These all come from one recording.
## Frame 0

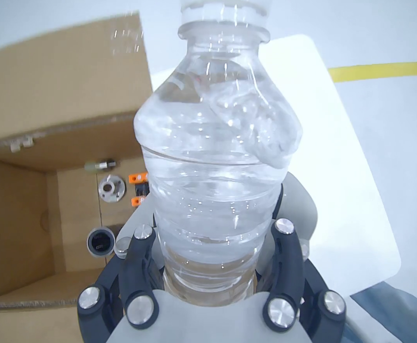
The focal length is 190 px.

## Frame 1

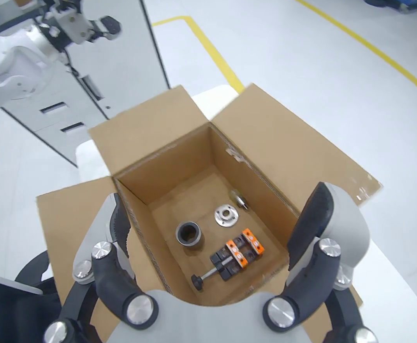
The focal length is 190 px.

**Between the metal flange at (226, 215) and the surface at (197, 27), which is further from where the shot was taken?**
surface at (197, 27)

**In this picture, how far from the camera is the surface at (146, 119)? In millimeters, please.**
419

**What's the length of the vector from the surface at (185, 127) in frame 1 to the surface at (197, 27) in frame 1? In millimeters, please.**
2281

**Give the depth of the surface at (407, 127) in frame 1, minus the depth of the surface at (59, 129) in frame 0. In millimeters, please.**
1025

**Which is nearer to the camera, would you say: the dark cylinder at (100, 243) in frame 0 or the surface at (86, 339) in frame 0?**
surface at (86, 339) in frame 0

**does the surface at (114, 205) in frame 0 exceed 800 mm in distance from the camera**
Nope

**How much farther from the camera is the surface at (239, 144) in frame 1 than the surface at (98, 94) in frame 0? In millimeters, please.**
121

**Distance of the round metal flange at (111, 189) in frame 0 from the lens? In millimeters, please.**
398

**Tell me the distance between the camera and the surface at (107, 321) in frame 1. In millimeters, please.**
255

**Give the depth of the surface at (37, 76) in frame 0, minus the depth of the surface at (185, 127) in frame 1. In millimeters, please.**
-169

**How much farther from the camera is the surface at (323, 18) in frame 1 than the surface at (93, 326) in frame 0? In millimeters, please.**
1998

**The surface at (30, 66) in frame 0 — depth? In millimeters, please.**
232

